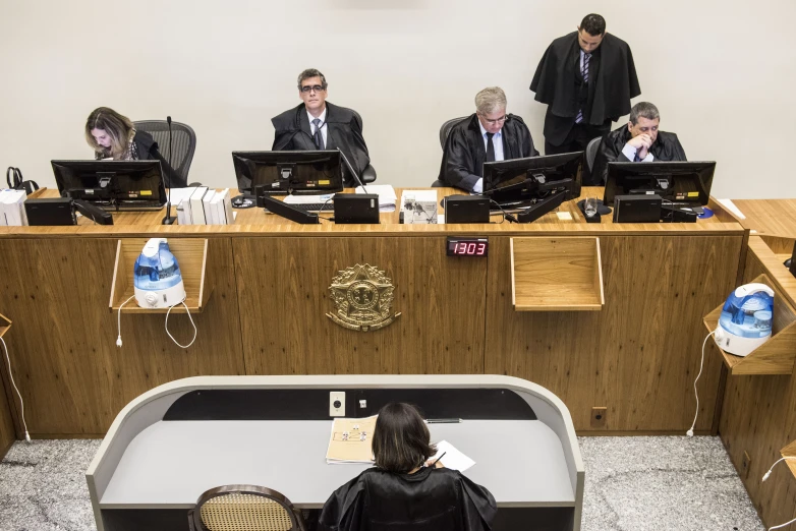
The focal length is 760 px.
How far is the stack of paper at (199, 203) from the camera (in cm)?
364.5
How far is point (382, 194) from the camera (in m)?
4.242
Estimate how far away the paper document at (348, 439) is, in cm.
269.5
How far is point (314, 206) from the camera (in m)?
4.207
